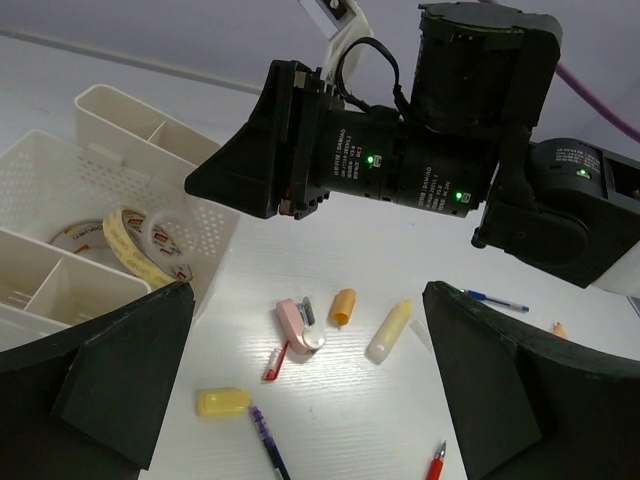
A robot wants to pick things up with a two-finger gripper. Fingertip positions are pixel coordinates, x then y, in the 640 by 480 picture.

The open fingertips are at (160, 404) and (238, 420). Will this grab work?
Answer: No

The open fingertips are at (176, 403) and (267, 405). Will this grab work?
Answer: Yes

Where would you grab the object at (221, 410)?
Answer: [[221, 430], [225, 379]]

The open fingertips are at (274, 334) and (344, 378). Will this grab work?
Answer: No

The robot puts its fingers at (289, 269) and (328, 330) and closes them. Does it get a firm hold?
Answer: No

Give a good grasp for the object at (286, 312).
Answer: [[275, 333], [318, 323]]

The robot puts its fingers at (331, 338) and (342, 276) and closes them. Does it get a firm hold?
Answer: Yes

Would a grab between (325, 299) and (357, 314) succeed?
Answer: Yes

